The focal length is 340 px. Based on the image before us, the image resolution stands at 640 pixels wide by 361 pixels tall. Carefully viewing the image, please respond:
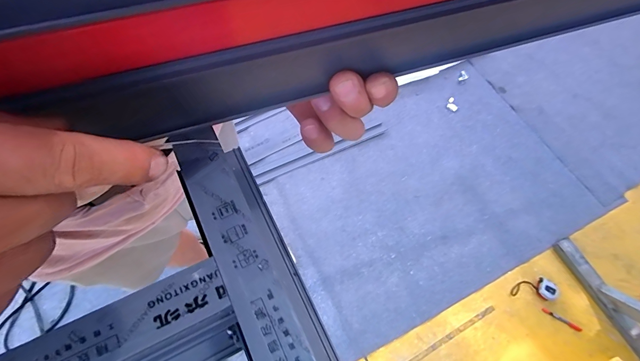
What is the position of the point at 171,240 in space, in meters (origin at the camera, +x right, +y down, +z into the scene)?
(-0.302, 0.123, 0.693)

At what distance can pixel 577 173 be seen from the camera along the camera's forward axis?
4.760ft

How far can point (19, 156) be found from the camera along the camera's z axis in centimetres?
10.4

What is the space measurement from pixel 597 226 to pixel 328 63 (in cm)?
159.5

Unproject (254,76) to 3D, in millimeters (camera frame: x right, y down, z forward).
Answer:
(-35, -56, 184)

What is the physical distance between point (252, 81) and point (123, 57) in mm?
61

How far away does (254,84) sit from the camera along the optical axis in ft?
0.622

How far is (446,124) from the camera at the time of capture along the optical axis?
155.7 cm

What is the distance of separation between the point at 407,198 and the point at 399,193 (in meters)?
0.040

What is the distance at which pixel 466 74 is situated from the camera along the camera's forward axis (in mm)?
1728

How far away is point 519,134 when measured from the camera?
1.566m

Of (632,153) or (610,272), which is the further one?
(632,153)

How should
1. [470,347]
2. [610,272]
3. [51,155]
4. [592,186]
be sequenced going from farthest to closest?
[592,186] → [610,272] → [470,347] → [51,155]

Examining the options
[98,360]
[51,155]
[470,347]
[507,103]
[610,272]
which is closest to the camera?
[51,155]

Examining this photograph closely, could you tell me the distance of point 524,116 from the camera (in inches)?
64.12

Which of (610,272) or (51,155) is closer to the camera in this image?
(51,155)

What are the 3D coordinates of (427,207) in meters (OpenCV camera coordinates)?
(0.421, 0.107, 1.331)

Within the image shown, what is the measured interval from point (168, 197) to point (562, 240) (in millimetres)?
1420

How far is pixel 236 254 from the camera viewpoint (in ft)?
0.573

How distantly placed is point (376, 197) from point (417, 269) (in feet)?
1.045

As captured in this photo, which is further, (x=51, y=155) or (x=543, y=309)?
(x=543, y=309)

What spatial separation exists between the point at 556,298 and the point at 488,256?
24.4cm

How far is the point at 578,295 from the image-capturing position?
122.0 centimetres
